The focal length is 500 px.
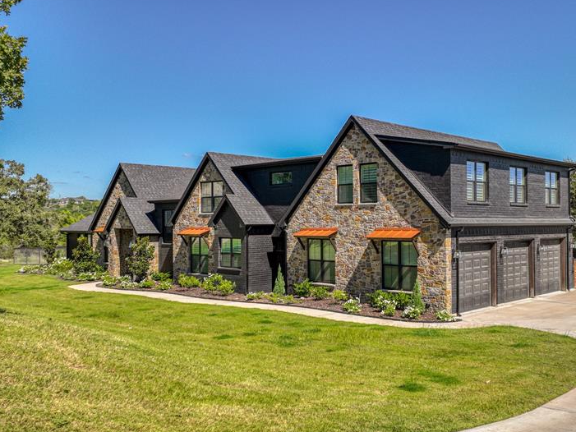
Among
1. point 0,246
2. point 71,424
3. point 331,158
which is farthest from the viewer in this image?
point 0,246

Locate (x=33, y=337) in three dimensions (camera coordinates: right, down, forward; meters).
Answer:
(-5.39, 2.58, 10.89)

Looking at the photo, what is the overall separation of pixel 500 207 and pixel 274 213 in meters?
11.0

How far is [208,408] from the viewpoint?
27.6 ft

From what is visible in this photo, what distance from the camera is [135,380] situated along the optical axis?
9.30 meters

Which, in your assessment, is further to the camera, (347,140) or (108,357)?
(347,140)

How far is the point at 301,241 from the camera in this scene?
2353 cm

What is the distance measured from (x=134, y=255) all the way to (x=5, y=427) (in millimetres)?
24414

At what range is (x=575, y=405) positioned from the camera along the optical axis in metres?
8.88

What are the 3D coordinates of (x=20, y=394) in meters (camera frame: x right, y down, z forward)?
(-4.14, 2.77, 7.98)

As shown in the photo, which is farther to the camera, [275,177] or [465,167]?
[275,177]

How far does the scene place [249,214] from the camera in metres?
25.0

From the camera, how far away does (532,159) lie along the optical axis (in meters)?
21.9

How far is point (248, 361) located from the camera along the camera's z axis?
12028 mm

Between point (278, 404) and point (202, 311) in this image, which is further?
point (202, 311)

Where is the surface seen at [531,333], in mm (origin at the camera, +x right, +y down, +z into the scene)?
(7349, 3537, 14752)

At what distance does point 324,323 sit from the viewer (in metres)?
17.3

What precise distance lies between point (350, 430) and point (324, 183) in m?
15.6

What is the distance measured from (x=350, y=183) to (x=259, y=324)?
763 cm

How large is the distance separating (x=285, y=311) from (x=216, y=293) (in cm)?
631

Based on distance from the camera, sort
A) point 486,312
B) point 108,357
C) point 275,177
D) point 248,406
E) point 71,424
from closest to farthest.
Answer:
point 71,424 < point 248,406 < point 108,357 < point 486,312 < point 275,177

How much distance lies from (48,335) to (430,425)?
8.35m

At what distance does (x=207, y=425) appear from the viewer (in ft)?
25.3
